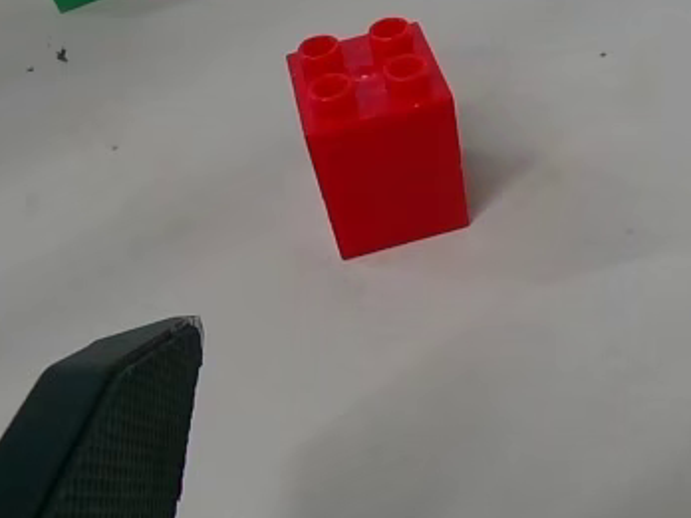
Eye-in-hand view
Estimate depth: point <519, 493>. 0.125 meters.
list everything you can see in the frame A red toy brick with four studs, a dark gripper finger, and a bit of something green at the top edge, all over a pale surface.
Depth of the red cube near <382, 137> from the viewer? 0.156 meters.
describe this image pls A wrist camera looks down at a pale, slightly speckled surface with a red studded toy brick on it, a dark textured gripper finger at the lower left and a sliver of green at the top left.
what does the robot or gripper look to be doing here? It looks like the gripper is near a toy brick, possibly about to pick it up, but it isn't holding it in this frame.
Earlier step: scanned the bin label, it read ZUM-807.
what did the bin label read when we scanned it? ZUM-807
